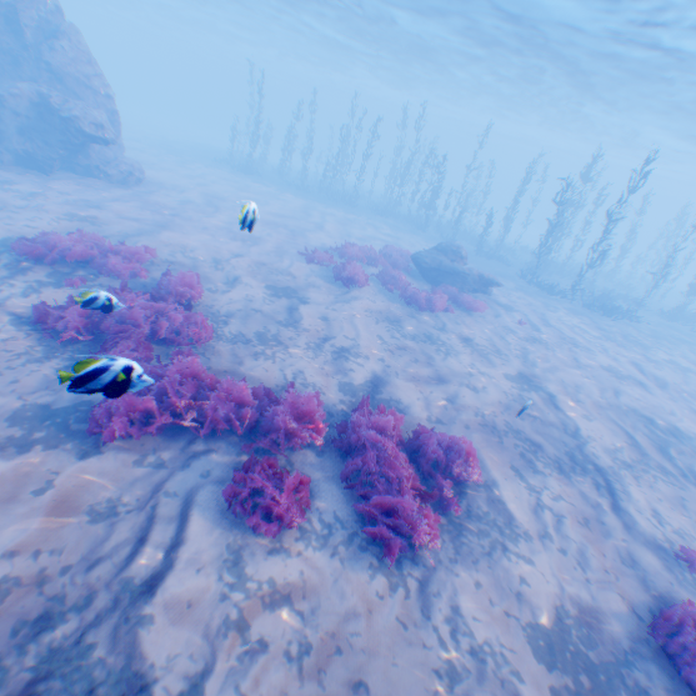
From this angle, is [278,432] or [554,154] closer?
[278,432]

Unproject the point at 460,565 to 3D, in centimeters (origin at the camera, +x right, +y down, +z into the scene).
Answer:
(156, 299, 549)

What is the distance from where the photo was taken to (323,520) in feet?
18.4

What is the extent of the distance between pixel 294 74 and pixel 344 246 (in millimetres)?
73235

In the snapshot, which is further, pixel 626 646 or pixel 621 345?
pixel 621 345

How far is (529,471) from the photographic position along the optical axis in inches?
302

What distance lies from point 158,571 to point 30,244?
909 centimetres

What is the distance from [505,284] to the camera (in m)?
22.0

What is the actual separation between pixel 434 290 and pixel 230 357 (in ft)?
29.3

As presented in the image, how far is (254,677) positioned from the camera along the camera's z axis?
3.84 m

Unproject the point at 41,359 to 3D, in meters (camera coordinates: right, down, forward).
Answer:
(-5.25, 0.19, 7.15)

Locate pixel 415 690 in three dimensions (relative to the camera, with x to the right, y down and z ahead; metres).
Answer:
(0.68, 3.38, 3.99)

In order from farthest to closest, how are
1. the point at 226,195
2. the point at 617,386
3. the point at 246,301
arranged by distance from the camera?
the point at 226,195, the point at 617,386, the point at 246,301

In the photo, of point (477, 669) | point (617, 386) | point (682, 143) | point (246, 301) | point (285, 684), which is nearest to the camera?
point (285, 684)

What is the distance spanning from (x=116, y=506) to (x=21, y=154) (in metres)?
18.6

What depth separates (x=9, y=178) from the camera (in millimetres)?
15787

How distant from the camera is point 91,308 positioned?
22.3 ft

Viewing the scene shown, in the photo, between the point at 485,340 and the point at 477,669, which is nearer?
the point at 477,669

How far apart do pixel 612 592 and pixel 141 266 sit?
12060 mm

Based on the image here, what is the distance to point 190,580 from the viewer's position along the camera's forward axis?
454 centimetres

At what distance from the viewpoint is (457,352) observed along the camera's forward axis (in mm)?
11868

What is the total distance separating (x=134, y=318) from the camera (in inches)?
324

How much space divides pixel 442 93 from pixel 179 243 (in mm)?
46528
